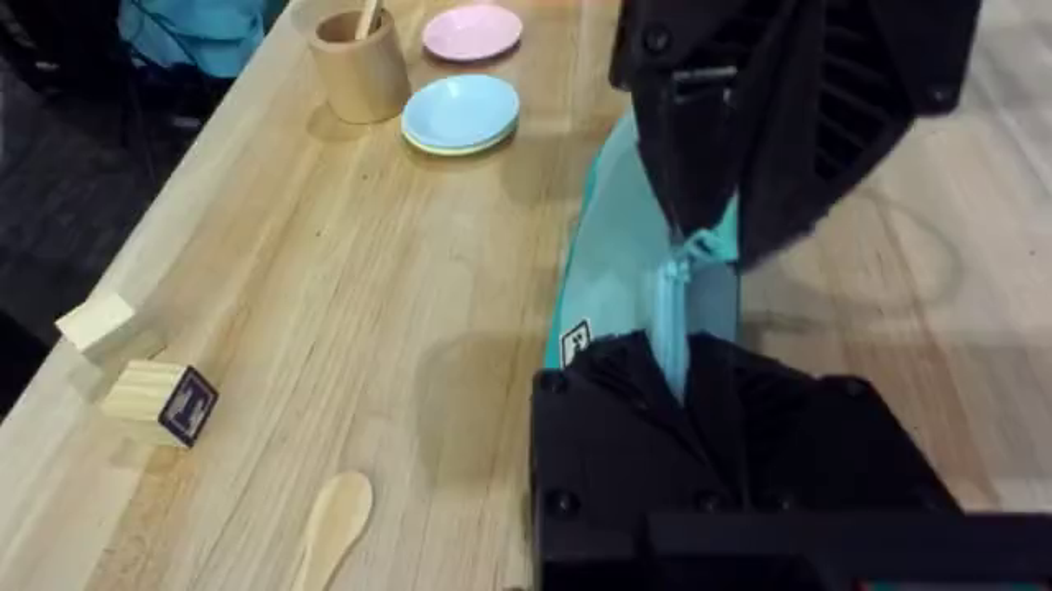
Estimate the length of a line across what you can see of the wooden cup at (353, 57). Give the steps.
Actual size ~ 5.6 cm
Opposite edges: (319, 72), (396, 39)
Size in pixels = sqrt((396 - 319)**2 + (72 - 39)**2) = 84 px
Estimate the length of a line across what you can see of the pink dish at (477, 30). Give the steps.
Actual size ~ 7.6 cm
Opposite edges: (424, 32), (520, 32)
Size in pixels = 520 - 424 = 96 px
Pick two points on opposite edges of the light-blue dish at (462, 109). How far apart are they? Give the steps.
Actual size ~ 7.7 cm
Opposite edges: (403, 111), (516, 111)
Size in pixels = 516 - 403 = 113 px
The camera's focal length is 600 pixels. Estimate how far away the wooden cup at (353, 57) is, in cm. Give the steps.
Depth = focal length * actual size / size in pixels = 600 * 5.6 / 84 = 40.0 cm
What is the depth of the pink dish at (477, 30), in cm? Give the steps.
Depth = focal length * actual size / size in pixels = 600 * 7.6 / 96 = 47.5 cm
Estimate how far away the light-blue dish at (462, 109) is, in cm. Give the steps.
Depth = focal length * actual size / size in pixels = 600 * 7.7 / 113 = 40.9 cm
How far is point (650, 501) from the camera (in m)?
0.127
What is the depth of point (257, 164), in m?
0.407
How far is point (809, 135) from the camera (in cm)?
16.1
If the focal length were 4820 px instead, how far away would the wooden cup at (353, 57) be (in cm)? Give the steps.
Depth = focal length * actual size / size in pixels = 4820 * 5.6 / 84 = 321.3 cm
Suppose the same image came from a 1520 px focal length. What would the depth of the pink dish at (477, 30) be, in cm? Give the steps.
Depth = focal length * actual size / size in pixels = 1520 * 7.6 / 96 = 120.3 cm
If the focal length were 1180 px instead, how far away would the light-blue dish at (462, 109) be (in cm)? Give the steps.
Depth = focal length * actual size / size in pixels = 1180 * 7.7 / 113 = 80.4 cm
